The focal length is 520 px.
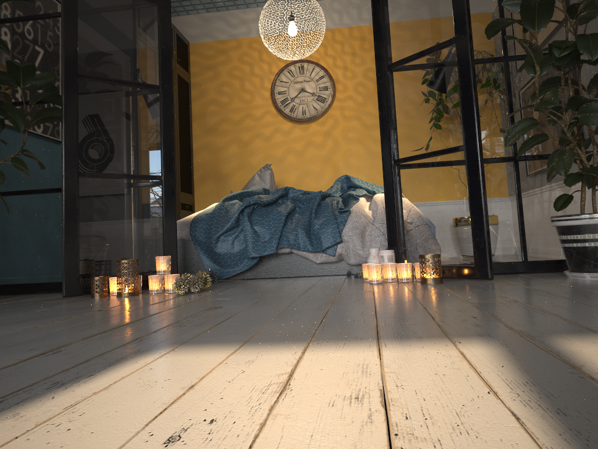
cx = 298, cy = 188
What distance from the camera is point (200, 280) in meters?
2.65

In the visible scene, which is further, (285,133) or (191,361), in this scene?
(285,133)

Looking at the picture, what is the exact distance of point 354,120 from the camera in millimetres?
5732

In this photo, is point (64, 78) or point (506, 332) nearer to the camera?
point (506, 332)

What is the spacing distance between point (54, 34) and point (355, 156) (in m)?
3.29

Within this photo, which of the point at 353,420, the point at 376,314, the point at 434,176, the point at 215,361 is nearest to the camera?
the point at 353,420

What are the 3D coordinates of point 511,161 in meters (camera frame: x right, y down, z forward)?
(1.19, -0.15, 2.90)

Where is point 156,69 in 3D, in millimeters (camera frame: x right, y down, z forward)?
(-873, -728, 3159)

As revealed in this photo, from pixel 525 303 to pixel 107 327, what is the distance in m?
1.31

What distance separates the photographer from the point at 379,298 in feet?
6.56

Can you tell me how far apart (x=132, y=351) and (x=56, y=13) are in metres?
2.90

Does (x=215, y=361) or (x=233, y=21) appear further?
(x=233, y=21)

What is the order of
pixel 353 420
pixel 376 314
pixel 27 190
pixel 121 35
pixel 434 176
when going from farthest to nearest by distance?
pixel 27 190, pixel 121 35, pixel 434 176, pixel 376 314, pixel 353 420

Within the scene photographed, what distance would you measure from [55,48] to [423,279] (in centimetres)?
270

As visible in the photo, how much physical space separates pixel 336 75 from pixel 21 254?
3759 mm

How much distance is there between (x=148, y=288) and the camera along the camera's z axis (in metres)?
2.96

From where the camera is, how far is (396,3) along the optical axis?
296 cm

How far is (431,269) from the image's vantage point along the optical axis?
247cm

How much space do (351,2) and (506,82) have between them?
335 cm

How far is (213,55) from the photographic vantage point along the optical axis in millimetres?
6025

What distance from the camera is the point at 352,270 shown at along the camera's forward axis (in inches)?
136

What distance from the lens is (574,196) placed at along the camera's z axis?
112 inches

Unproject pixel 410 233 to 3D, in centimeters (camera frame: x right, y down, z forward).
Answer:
(61, 24, 284)
